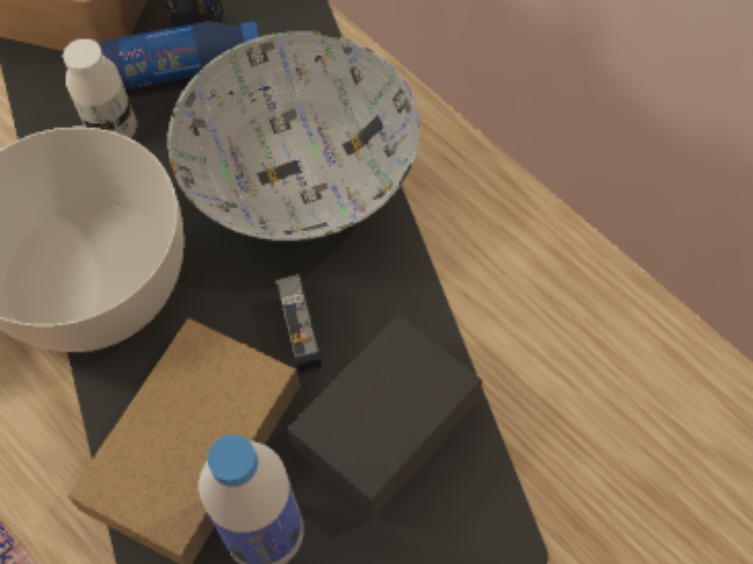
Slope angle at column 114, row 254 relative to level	0 degrees
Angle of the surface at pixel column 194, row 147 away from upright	40 degrees
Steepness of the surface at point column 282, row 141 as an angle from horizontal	0 degrees
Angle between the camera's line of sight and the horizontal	62 degrees
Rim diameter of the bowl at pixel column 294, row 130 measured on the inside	19.9 centimetres
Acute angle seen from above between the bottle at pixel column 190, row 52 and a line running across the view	12 degrees
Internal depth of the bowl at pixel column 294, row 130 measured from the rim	5.7 centimetres
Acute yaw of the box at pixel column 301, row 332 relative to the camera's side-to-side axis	76 degrees
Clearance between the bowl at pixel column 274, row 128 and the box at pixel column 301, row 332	2.8 centimetres
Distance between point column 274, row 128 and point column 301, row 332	21.4 centimetres
